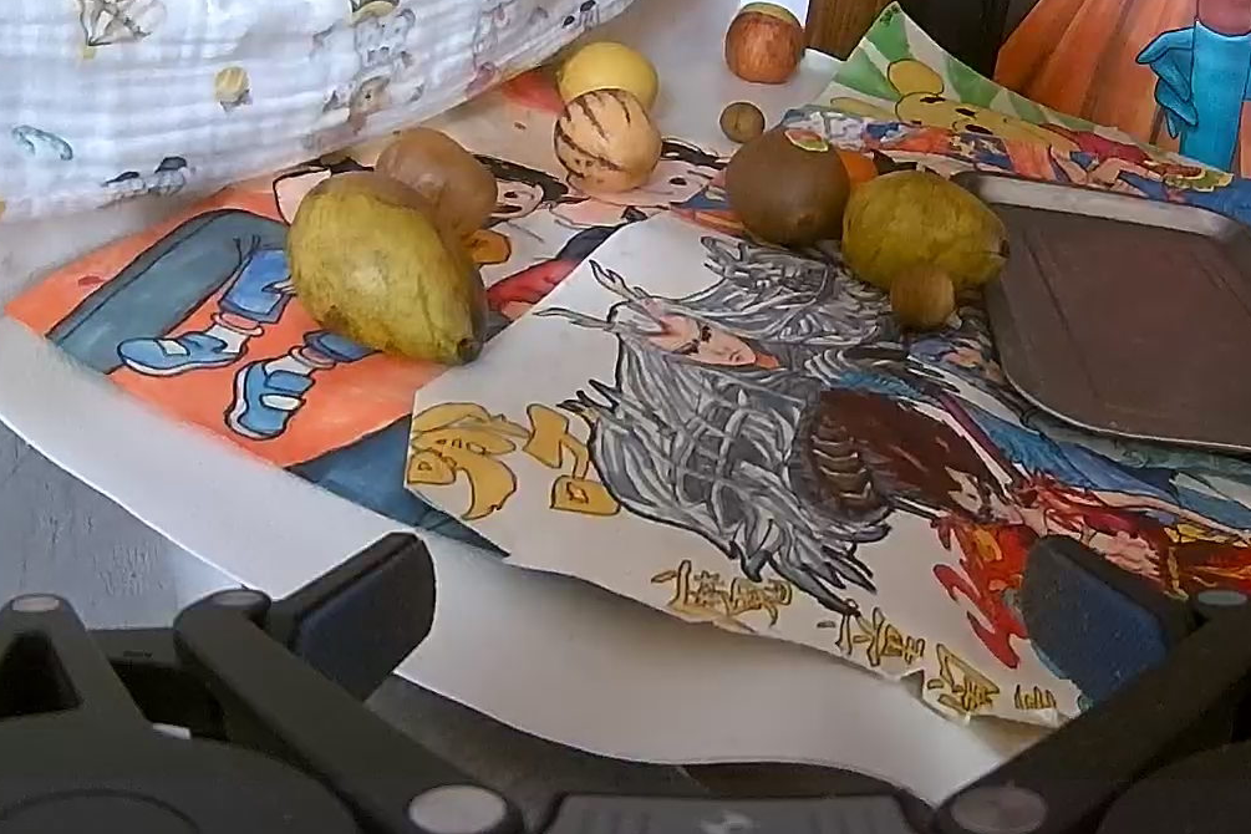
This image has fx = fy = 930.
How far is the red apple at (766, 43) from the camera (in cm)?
76.5
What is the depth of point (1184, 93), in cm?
93.6
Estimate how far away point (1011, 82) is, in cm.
100.6
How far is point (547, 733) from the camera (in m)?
0.168
